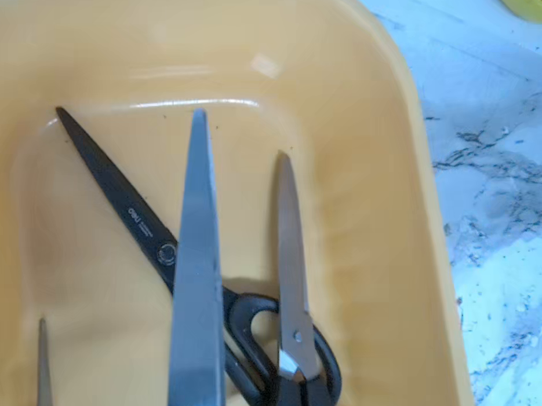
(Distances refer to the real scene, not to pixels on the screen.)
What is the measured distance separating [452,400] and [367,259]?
2.27 inches

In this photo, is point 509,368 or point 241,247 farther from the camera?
point 509,368

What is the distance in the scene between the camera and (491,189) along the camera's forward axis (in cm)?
25.8

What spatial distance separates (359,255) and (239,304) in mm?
57

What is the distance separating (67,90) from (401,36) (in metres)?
0.18

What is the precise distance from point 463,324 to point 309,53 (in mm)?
160

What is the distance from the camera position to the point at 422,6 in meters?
0.24

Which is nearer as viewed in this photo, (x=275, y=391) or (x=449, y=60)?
(x=275, y=391)

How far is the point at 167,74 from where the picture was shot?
0.18 m

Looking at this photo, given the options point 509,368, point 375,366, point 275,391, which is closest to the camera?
point 275,391

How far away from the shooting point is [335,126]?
19.1 centimetres

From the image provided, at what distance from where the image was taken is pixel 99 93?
0.17 metres

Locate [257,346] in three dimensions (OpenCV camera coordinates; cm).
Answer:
(-0.7, 5.9, 16.8)

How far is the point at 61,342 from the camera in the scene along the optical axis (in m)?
0.15

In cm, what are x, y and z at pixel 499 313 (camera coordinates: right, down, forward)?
(12.3, 6.0, 24.5)

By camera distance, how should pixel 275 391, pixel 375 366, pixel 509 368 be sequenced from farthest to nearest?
pixel 509 368 → pixel 375 366 → pixel 275 391

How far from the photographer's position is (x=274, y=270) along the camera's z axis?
19.3 centimetres

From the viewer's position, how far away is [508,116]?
0.889 feet

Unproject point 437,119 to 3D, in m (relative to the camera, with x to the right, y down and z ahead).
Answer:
(0.090, -0.042, 0.252)

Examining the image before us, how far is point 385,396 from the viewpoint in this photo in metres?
0.17

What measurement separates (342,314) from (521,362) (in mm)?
121

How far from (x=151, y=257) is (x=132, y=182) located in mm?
37
